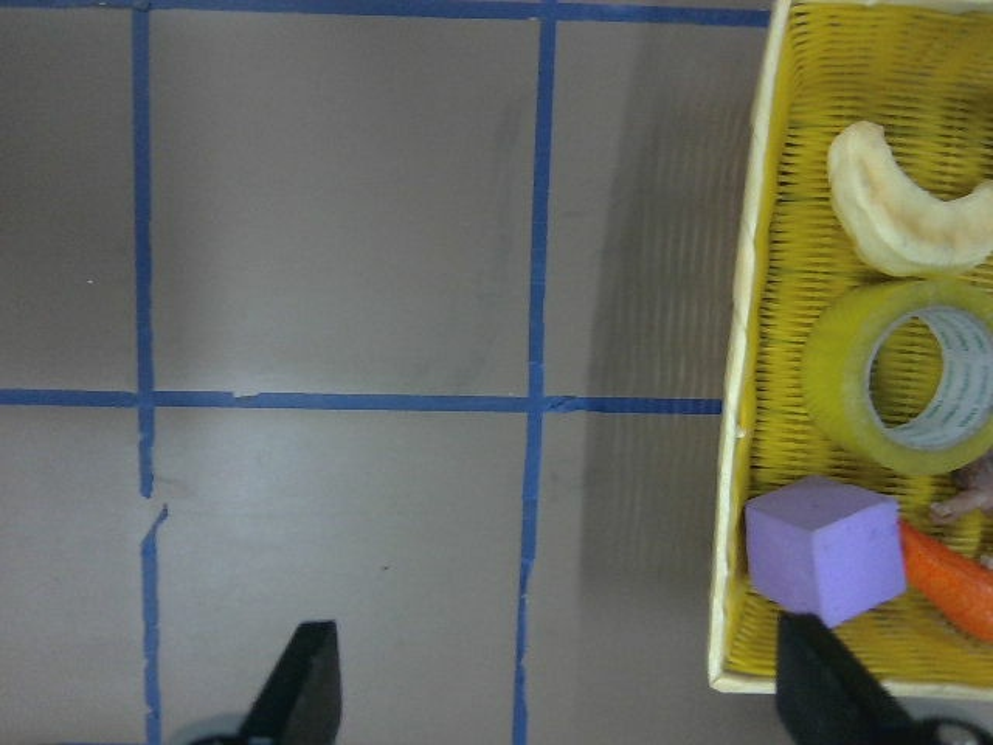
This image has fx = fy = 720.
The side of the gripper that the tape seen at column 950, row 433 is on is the right.
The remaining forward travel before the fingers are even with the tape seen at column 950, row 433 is 263 mm.
